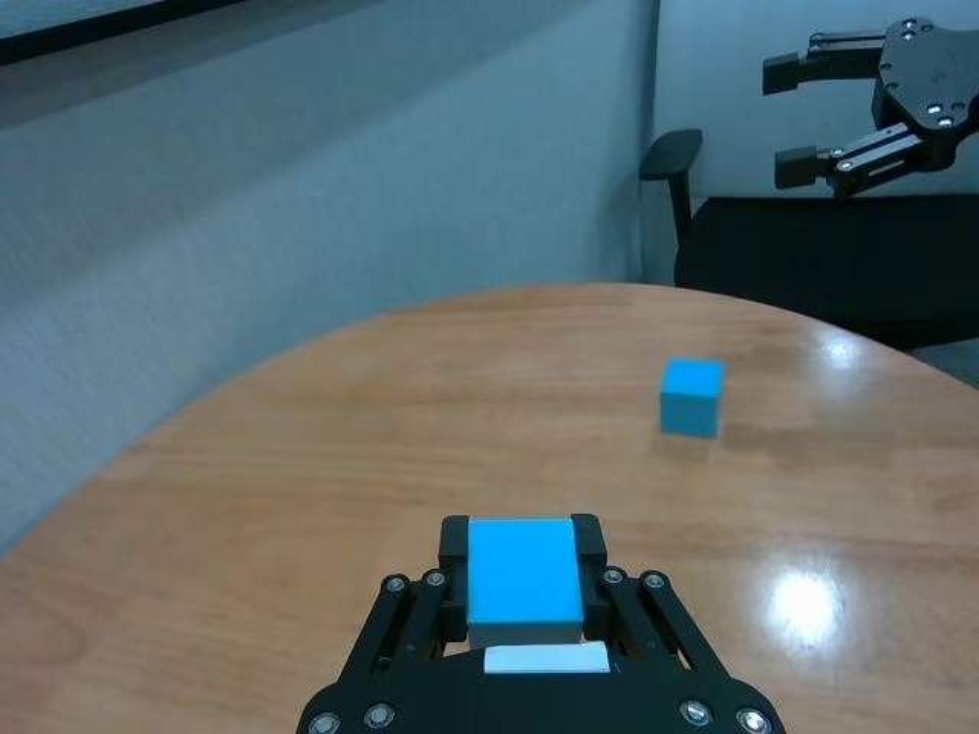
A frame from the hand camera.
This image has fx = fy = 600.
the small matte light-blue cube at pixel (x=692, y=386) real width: 2.9cm
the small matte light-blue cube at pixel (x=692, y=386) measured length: 4.1cm
